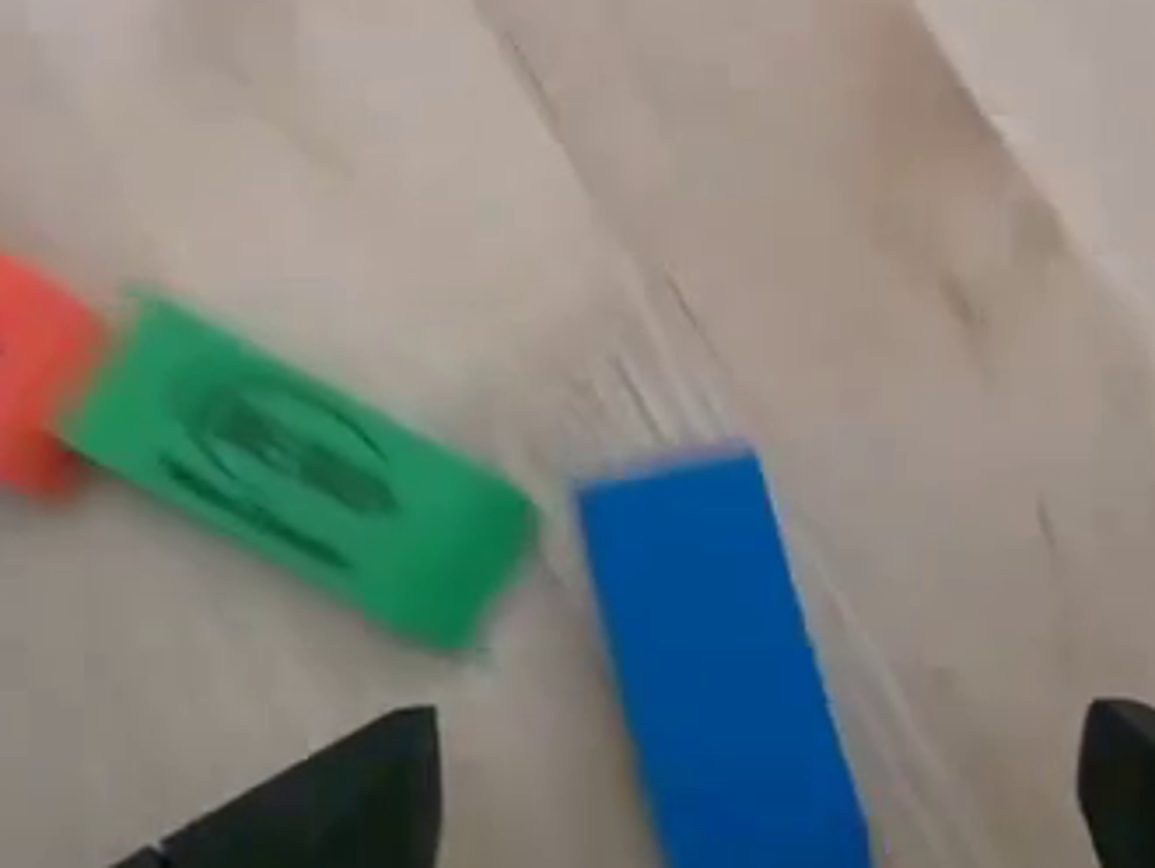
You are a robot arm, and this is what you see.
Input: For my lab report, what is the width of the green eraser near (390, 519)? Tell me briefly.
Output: For the green eraser near (390, 519), the width is 0.020m.
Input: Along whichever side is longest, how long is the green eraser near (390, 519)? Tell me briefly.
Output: End to end, the green eraser near (390, 519) spans about 0.049m.
